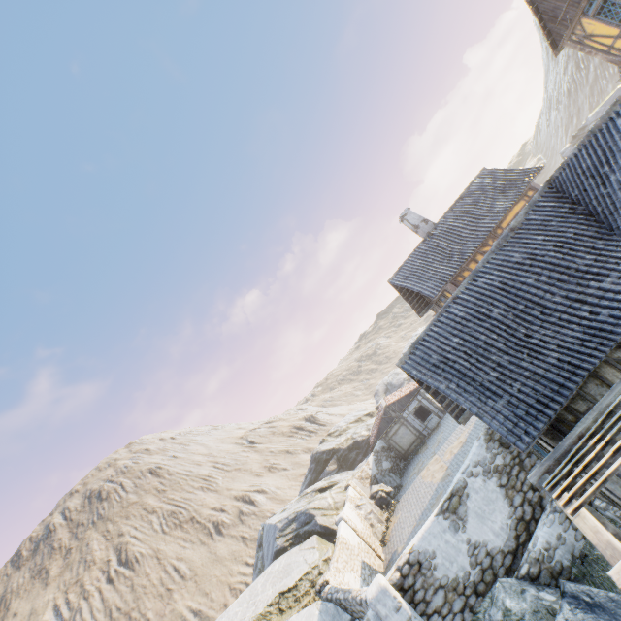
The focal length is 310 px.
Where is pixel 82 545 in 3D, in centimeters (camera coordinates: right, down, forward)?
(-4253, 4398, 5803)

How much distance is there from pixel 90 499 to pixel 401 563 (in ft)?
288

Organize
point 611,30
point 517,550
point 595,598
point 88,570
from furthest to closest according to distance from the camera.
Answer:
point 88,570 → point 611,30 → point 517,550 → point 595,598

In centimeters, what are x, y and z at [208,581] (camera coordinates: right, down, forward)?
(-1369, 3627, 4153)

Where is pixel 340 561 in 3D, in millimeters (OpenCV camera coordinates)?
(1402, 11884, 14711)

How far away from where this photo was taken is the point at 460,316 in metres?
9.34

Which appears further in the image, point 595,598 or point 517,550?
point 517,550

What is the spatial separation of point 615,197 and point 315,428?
227ft

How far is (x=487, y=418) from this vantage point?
7246mm

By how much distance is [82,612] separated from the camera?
4378 cm

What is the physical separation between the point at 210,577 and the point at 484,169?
56254 millimetres

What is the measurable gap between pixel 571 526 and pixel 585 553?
1.98 feet

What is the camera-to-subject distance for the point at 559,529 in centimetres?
812

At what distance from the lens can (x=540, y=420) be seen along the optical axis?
657 cm

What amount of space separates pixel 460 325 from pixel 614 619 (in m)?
6.37

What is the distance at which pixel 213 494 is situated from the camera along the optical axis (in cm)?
5819

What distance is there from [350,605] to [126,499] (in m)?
73.4

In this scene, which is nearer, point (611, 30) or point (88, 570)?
point (611, 30)

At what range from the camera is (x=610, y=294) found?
7.21 m

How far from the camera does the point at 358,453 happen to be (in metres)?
39.2

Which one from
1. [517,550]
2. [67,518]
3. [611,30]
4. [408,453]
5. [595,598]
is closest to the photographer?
[595,598]

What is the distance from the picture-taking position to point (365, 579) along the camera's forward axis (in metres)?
14.9

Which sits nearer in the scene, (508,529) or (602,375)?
(602,375)
